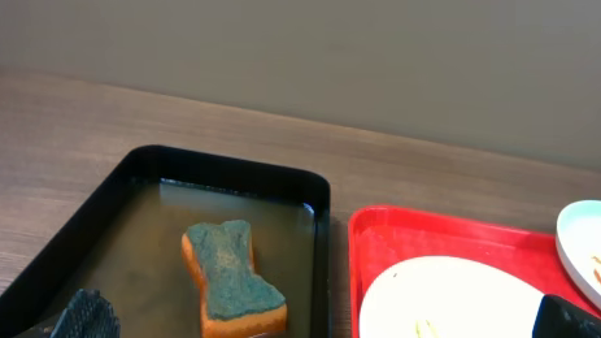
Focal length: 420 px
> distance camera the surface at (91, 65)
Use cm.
It's about 58.8 cm away.
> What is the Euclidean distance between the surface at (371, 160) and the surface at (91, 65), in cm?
The distance is about 40.0 cm.
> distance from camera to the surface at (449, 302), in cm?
33.4 cm from the camera.
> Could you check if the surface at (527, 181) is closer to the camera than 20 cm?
no
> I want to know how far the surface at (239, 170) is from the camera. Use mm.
404 mm.
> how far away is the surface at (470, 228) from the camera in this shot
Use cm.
42.0 cm.
